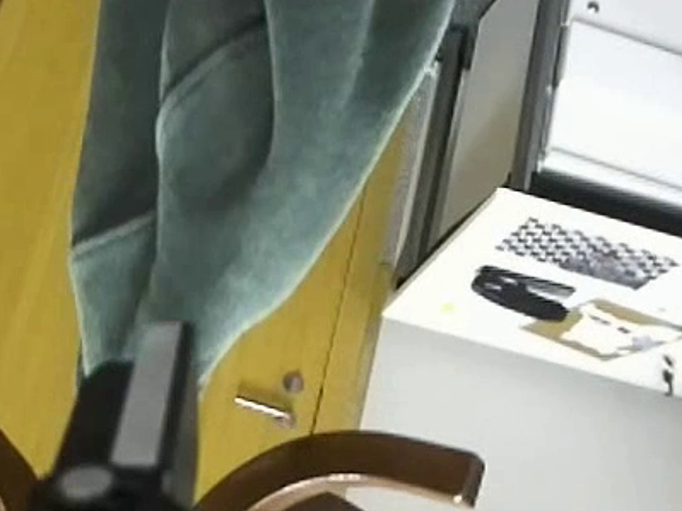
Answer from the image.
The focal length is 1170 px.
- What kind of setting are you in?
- an indoor room with furniture
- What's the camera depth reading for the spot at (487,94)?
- 2.41 m
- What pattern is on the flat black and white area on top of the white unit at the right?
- checkered
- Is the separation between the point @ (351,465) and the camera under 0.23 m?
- no
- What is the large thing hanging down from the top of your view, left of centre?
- a grey-green piece of fabric
